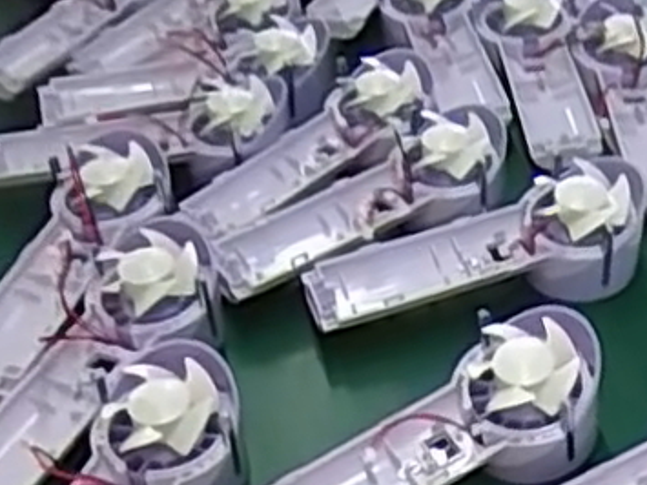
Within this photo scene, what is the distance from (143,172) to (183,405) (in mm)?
178

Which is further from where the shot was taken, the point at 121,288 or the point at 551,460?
the point at 121,288

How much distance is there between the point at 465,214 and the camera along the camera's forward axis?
602 millimetres

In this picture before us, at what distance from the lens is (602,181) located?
1.887 ft

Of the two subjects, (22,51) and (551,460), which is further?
(22,51)

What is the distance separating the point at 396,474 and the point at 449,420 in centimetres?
3.3

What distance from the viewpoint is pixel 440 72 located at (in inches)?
29.09

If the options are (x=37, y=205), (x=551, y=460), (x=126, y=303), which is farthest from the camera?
(x=37, y=205)

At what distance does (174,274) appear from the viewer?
0.542m

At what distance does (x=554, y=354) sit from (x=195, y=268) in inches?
6.93

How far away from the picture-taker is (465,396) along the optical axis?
0.497 meters

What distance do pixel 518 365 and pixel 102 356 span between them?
0.637 feet

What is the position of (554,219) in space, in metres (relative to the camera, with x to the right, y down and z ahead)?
(0.114, -0.011, 0.559)

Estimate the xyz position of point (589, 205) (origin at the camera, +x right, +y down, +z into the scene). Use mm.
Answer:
(131, -19, 557)

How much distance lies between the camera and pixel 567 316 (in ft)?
1.615

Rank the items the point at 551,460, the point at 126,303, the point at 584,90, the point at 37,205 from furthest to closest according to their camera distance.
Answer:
the point at 584,90, the point at 37,205, the point at 126,303, the point at 551,460

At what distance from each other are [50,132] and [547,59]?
29.9 centimetres

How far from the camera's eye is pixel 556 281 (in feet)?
1.852

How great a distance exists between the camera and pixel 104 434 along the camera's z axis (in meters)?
0.490

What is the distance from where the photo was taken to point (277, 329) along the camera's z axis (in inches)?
23.21

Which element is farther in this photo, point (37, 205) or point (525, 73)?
point (525, 73)

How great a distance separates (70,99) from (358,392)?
26.0cm

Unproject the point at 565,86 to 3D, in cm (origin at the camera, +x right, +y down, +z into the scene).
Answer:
(14.8, -9.5, 69.6)
